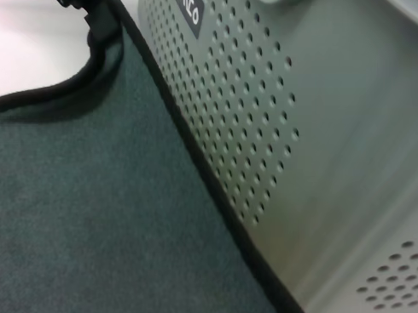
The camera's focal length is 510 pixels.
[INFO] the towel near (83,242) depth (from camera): 30 cm
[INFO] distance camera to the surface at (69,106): 37 cm
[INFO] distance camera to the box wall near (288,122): 22 cm
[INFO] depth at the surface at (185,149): 34 cm
